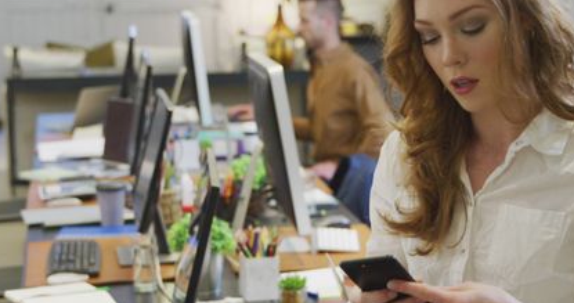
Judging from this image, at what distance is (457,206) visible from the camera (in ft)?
7.02

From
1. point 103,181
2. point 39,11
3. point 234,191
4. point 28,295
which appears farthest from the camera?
point 39,11

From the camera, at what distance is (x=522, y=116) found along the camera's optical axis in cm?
208

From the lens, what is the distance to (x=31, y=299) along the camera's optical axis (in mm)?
3555

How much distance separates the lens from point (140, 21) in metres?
12.5

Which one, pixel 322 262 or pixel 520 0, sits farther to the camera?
pixel 322 262

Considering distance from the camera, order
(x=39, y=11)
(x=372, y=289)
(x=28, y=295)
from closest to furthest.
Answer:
(x=372, y=289), (x=28, y=295), (x=39, y=11)

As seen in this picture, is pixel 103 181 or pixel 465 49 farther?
pixel 103 181

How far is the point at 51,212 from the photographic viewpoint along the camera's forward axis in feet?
15.4

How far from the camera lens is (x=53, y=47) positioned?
33.1 feet

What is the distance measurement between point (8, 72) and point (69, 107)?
52 cm

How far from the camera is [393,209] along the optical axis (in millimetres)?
2240

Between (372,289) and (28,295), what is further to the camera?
(28,295)

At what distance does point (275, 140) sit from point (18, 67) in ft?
16.4

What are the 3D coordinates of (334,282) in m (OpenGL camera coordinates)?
(0.13, -0.36, -3.57)

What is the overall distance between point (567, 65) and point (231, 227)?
2155mm

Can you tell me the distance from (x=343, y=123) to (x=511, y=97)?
4102 millimetres

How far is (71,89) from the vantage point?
8333 mm

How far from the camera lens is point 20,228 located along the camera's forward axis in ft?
27.3

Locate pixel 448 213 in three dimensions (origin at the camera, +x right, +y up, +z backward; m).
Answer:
(0.26, -0.10, -2.13)

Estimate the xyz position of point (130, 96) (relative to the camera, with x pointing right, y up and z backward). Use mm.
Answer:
(-795, 281, -6692)

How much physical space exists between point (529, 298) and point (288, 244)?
7.31 feet

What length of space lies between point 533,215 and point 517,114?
0.56ft
